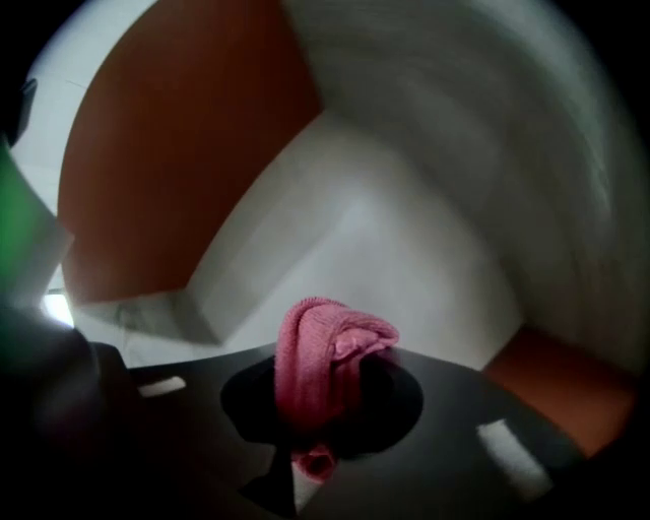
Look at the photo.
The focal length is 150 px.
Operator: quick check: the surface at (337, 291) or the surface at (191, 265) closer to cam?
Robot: The surface at (337, 291).
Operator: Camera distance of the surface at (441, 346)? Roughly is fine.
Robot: 10 cm.
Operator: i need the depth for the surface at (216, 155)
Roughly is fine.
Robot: 8 cm.
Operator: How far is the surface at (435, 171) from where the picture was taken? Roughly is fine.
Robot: 9 cm.
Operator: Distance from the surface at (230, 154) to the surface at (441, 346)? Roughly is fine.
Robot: 22 cm.
